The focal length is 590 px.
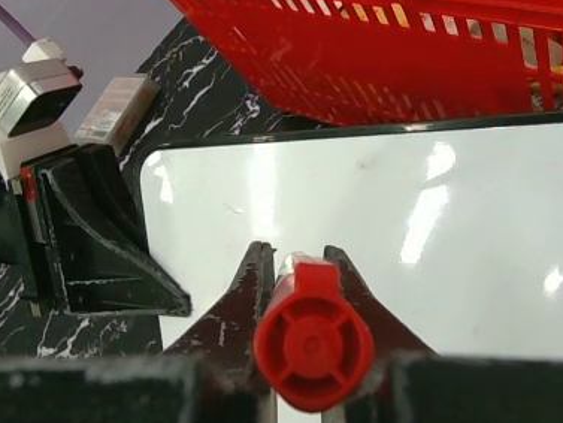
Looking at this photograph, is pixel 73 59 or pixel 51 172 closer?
pixel 51 172

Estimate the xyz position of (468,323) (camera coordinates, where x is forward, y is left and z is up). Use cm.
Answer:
(28.4, -9.1, -5.5)

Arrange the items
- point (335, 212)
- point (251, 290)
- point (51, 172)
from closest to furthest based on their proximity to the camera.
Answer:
point (251, 290) < point (335, 212) < point (51, 172)

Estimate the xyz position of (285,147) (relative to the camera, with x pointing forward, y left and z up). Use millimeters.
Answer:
(317, -3, 35)

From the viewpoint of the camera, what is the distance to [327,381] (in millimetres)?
69

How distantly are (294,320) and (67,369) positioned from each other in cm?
3.5

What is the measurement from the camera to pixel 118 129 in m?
0.73

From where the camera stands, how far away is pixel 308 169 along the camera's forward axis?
313 millimetres

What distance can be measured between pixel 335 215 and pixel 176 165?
4.15 inches

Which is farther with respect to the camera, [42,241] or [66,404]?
[42,241]

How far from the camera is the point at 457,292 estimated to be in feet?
0.93

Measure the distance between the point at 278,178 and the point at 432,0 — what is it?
0.410 ft

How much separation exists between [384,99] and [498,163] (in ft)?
0.69

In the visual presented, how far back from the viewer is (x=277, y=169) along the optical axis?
0.32 metres

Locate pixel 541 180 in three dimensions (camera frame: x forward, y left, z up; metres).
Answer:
(0.259, -0.118, 0.014)

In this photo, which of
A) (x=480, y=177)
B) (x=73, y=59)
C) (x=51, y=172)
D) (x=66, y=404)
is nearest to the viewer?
(x=66, y=404)

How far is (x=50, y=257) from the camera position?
37.4 cm

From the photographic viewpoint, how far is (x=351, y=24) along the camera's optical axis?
0.39 meters

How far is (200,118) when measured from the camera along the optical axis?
703 mm

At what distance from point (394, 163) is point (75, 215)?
19.5 cm

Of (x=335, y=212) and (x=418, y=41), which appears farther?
(x=418, y=41)

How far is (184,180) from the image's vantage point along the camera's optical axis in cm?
35.3

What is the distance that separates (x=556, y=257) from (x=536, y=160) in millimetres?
45
